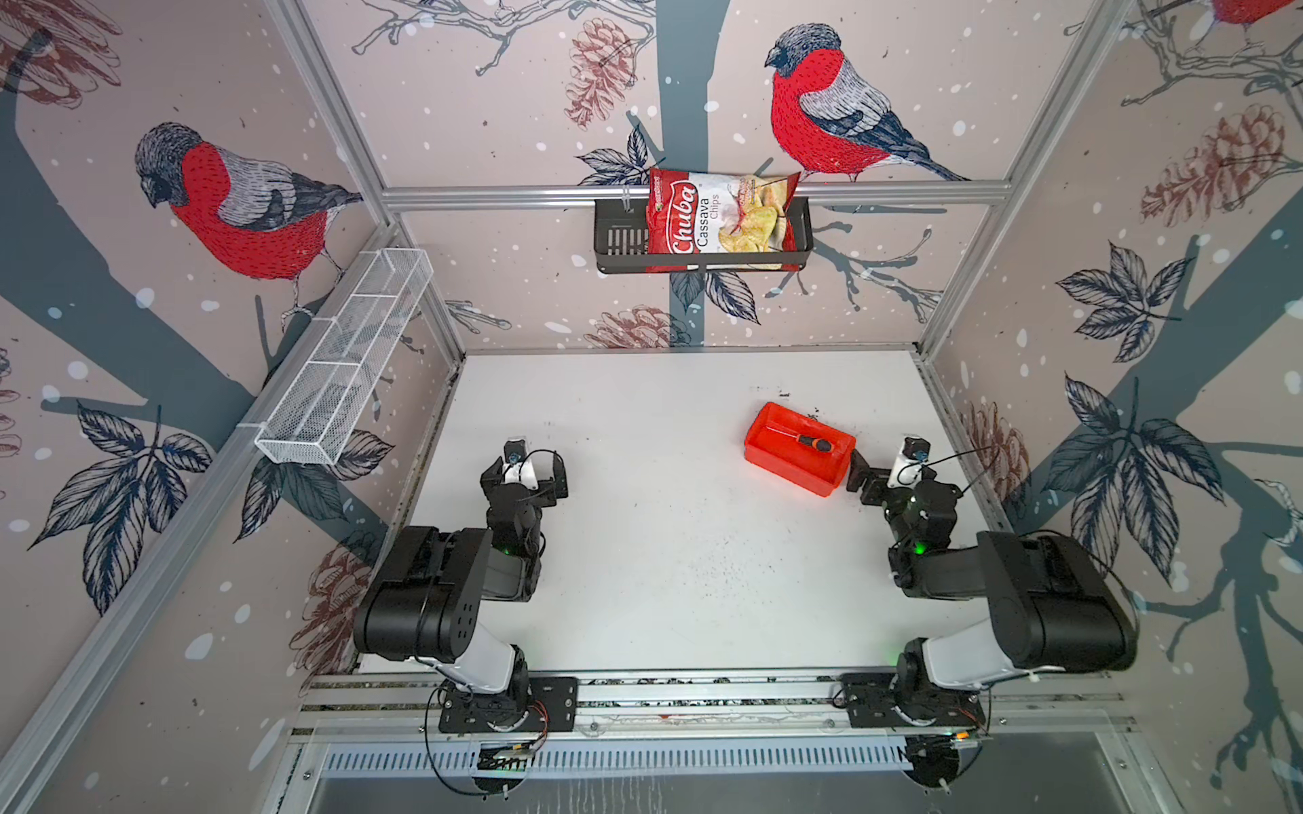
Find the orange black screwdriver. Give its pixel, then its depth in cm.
(822, 446), 102.4 cm
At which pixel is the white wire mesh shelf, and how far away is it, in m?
(313, 421), 0.709 m
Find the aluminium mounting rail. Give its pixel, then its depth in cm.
(1095, 700), 76.1 cm
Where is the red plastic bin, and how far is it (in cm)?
(801, 450), 104.6 cm
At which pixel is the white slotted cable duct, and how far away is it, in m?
(725, 758), 0.707 m
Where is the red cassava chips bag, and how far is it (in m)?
(689, 211), 0.892 m
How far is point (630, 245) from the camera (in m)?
0.955
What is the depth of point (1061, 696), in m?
0.759
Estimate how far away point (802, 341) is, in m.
1.266
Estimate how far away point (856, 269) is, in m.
1.113
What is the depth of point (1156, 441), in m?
0.678
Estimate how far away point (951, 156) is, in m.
0.910
